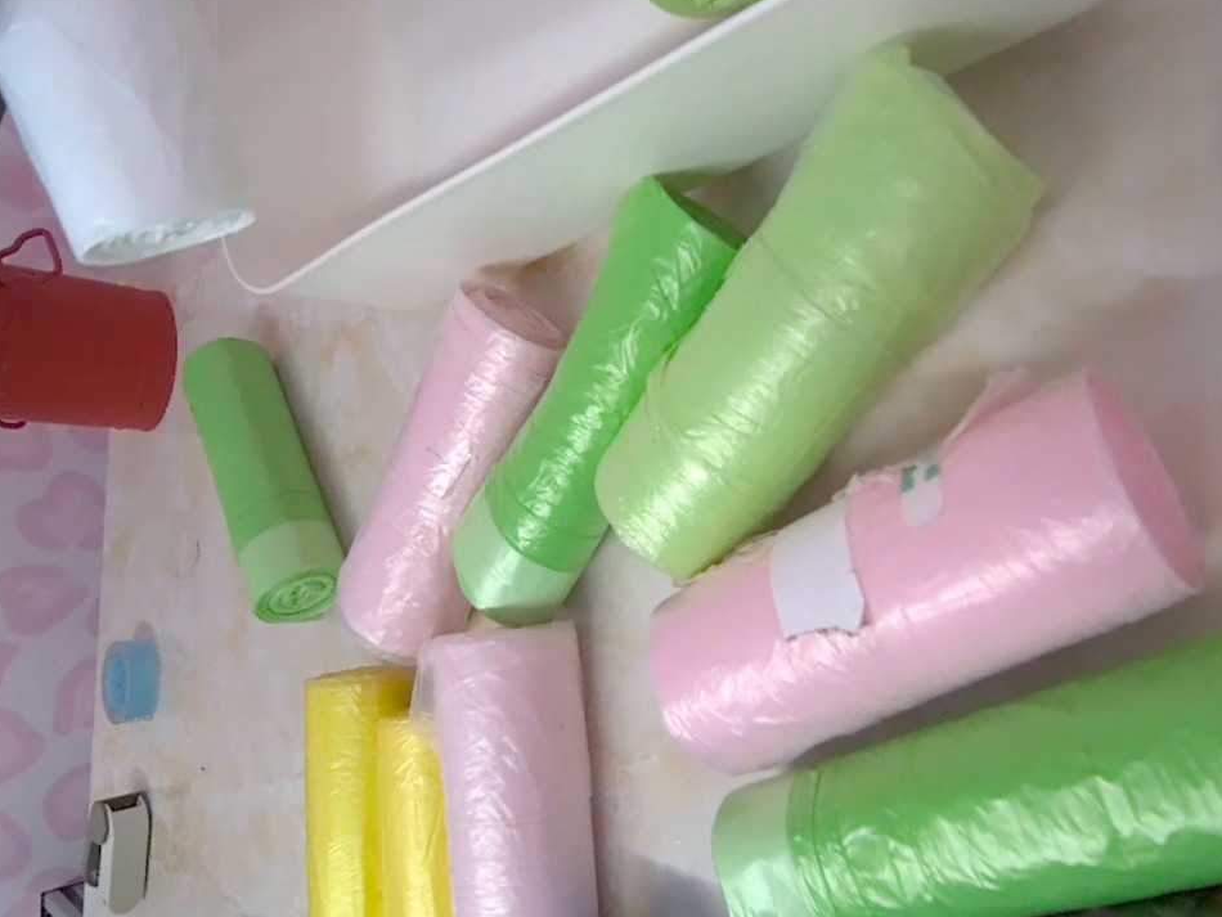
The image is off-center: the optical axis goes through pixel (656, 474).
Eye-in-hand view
Prompt: Relative to the camera, what is the 3D location of the light green roll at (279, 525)? Give three values in inches along the axes x right, y down, z forward.
Response: [-7.0, 0.8, 16.1]

